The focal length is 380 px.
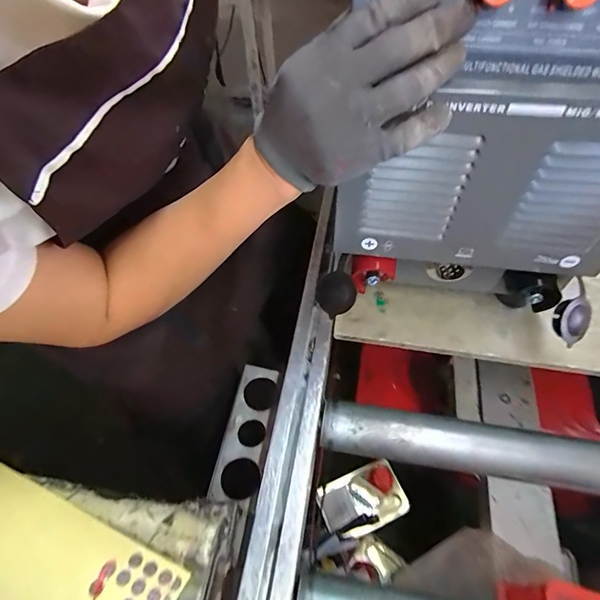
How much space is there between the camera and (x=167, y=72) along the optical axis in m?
0.217

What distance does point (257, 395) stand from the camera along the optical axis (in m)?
0.431

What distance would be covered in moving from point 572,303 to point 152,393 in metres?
0.439

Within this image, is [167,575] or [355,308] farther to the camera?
[355,308]

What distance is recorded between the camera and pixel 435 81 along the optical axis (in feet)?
0.709

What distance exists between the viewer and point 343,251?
1.175 ft

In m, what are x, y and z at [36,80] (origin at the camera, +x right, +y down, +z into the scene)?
(-0.117, -0.098, 0.170)

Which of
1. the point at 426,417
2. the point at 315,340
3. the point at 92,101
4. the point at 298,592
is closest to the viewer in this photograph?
the point at 92,101

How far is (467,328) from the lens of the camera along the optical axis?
0.414 meters

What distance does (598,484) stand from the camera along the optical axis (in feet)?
1.146

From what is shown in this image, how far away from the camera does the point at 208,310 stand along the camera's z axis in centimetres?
53.2

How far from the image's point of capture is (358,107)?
220 millimetres

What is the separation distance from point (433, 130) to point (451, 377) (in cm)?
51.4

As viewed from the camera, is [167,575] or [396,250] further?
[396,250]

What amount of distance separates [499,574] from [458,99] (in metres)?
0.543

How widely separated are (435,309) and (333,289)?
14.5cm

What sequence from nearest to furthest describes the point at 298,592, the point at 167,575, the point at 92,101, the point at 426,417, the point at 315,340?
the point at 92,101 → the point at 167,575 → the point at 298,592 → the point at 426,417 → the point at 315,340

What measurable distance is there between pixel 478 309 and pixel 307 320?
192mm

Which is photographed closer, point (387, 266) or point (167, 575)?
point (167, 575)

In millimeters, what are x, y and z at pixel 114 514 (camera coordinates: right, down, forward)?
(-147, 170, 303)

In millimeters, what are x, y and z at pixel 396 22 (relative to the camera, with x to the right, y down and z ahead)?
(52, -148, 205)

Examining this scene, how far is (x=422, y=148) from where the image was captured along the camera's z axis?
0.872ft

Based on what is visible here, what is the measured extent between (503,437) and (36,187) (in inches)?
16.21
